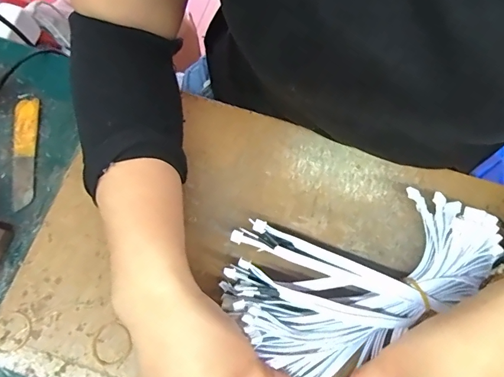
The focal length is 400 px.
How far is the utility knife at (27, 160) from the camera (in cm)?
34.2
